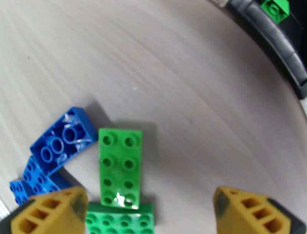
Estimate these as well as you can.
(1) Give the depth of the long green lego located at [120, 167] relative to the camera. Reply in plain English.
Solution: About 11.2 cm from the camera.
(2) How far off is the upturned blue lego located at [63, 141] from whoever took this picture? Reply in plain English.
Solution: Maybe 11.4 cm.
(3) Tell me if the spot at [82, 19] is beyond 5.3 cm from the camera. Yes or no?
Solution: Yes
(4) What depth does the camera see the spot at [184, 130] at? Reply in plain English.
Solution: I'd estimate 13.1 cm.
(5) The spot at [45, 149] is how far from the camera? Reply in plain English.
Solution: Somewhere near 11.4 cm.
